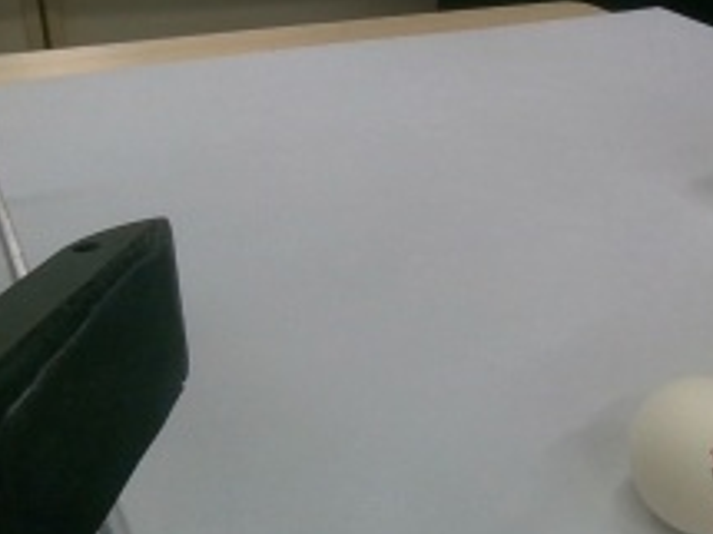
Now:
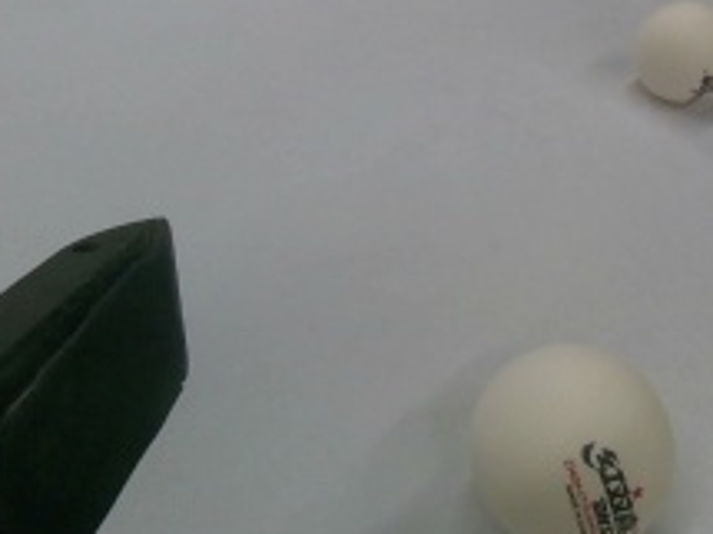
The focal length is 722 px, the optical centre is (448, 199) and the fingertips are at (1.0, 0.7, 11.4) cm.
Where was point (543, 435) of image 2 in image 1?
[692, 429]
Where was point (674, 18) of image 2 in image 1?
out of view
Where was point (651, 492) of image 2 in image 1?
out of view
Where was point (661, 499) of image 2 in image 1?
out of view
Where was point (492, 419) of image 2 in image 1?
[650, 420]
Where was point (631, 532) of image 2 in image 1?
out of view
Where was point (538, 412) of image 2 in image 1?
[687, 414]
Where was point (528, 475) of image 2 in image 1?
[680, 458]
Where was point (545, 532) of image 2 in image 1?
[692, 506]
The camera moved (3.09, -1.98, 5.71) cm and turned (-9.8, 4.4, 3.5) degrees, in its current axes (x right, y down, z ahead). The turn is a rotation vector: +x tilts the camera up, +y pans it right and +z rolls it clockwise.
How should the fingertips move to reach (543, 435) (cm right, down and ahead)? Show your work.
Match in image 1: (692, 429)
Lens distortion: small
With the camera's turn undone = (692, 429) rotated by (9.8, -4.4, -3.5) degrees = (633, 283)
Parallax in y = 283 − 435 = -152 px
Pixels from centre = 283 − 199 = 84 px
Depth = (focal length × move down − pixels from centre × move ahead) / parallax = (722 × (-1.98) − 84 × 5.71) / (-152) = (-1429.56 − 479.64) / (-152) = -1909.2 / (-152) = 12.6 cm
Right of the camera = (x − centre x) × depth / focal length = (543 − 448) × 12.6 / 722 = 1.7 cm
Down from the camera = (y − centre y) × depth / focal length = (435 − 199) × 12.6 / 722 = 4.1 cm
Offset = (right, down, depth) − fingertips = (1.7, 4.1, 12.6) − (1.0, 0.7, 11.4) = (0.7, 3.4, 1.2) cm
Would the fingertips close on that exact spot? no
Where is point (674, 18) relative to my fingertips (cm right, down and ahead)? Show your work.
Match in image 1: out of view, so can't triangulate
Depth ≈ 27.9 cm
Right of the camera = (x − centre x) × depth / focal length = (674 − 448) × 27.9 / 722 = 8.7 cm
Down from the camera = (y − centre y) × depth / focal length = (18 − 199) × 27.9 / 722 = -7.0 cm
Offset = (right, down, depth) − fingertips = (8.7, -7.0, 27.9) − (1.0, 0.7, 11.4) = (7.7, -7.7, 16.5) cm
Would the fingertips close on that exact spot? no
